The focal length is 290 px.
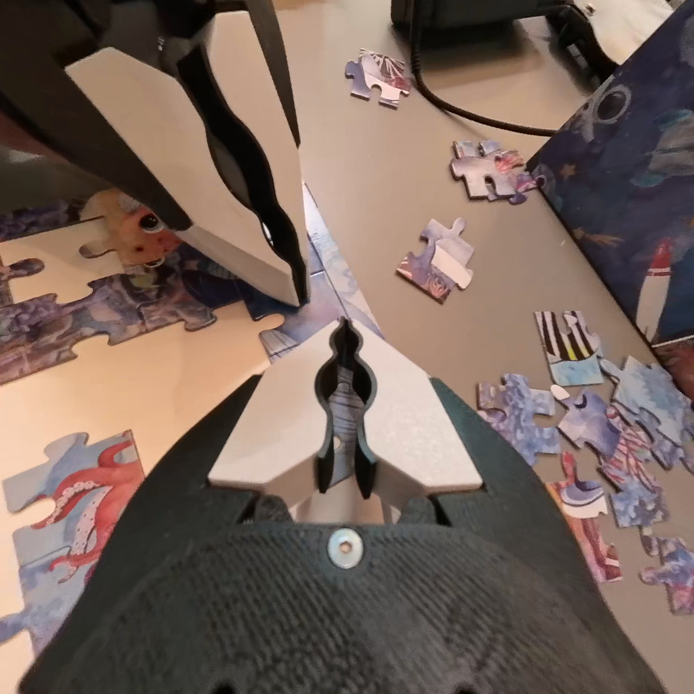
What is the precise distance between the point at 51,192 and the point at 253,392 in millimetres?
166

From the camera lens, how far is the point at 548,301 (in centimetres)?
18.6

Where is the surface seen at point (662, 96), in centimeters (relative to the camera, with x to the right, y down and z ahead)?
(16.2, -12.8, 14.9)

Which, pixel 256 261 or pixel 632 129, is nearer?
pixel 256 261

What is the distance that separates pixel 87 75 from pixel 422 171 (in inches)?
7.01

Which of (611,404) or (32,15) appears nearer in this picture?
(32,15)

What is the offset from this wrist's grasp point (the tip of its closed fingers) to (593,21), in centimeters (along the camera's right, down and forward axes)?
(19.9, -24.9, 8.2)

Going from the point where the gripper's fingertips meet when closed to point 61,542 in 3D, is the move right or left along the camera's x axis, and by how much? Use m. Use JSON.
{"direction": "left", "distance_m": 0.112}

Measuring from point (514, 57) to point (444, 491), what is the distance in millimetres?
349

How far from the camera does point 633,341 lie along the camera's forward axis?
0.190m

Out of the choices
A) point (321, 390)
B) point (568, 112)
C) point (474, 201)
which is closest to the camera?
point (321, 390)

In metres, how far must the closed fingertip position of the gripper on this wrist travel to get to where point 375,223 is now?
0.069

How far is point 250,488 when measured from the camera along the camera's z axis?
6.3 centimetres

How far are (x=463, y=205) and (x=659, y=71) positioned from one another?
0.338 ft

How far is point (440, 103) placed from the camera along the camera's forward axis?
0.211 metres

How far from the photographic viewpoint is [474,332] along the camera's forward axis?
171 millimetres

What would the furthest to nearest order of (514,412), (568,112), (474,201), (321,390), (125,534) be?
(568,112), (474,201), (514,412), (321,390), (125,534)

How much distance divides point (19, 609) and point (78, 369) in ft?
0.295

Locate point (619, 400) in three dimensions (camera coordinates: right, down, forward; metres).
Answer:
(0.162, 0.032, 0.173)

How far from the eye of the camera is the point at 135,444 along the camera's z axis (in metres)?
0.127

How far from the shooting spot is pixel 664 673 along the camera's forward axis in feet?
0.458

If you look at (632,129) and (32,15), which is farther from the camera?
(632,129)

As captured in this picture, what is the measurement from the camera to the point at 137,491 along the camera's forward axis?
0.062 m

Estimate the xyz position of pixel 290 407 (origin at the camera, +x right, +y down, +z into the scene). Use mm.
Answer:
(-16, 17, 83)

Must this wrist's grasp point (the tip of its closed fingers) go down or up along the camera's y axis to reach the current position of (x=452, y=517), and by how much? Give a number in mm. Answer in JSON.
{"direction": "down", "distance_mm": 49}

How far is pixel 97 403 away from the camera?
0.424 ft

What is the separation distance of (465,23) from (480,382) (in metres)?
0.250
